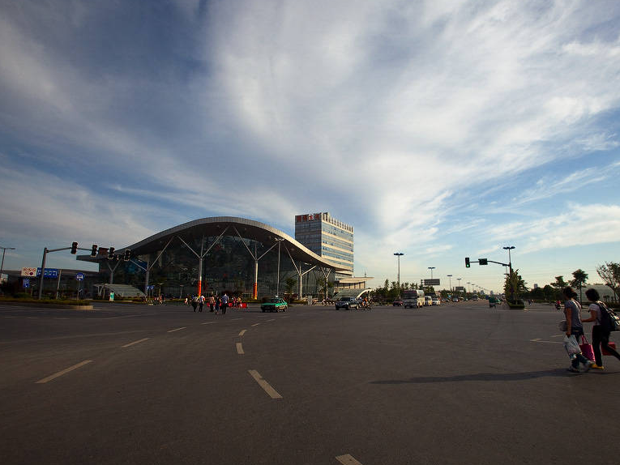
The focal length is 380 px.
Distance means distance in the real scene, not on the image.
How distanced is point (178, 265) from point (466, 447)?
81.7 meters

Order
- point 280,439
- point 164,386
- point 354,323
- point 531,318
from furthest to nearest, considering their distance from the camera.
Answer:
point 531,318 > point 354,323 > point 164,386 > point 280,439

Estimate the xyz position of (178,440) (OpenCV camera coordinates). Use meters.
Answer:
(-1.36, 2.17, 3.96)

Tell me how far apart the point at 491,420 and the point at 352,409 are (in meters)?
1.68

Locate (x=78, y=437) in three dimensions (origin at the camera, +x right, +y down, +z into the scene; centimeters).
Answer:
(-244, 217, 404)

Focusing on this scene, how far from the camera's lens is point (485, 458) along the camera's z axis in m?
3.46

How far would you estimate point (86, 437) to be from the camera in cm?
404

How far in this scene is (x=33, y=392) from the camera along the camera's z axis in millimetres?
5905

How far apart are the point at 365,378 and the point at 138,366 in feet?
15.6

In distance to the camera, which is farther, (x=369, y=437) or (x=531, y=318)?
(x=531, y=318)

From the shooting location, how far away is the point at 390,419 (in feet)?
15.0

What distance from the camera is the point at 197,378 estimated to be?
270 inches

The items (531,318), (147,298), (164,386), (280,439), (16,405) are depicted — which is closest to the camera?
(280,439)

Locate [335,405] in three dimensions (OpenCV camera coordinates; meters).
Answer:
(0.36, 2.37, 5.15)

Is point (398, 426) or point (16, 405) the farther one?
point (16, 405)

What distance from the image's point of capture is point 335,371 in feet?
24.7

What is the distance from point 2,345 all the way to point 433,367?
12022mm

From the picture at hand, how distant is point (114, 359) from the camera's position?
895 centimetres

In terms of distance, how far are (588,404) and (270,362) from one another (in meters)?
5.85

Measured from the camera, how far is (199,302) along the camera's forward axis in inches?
1452

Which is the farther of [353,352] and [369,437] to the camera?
[353,352]

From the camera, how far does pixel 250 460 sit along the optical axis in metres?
3.48

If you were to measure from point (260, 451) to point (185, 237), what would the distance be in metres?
79.7
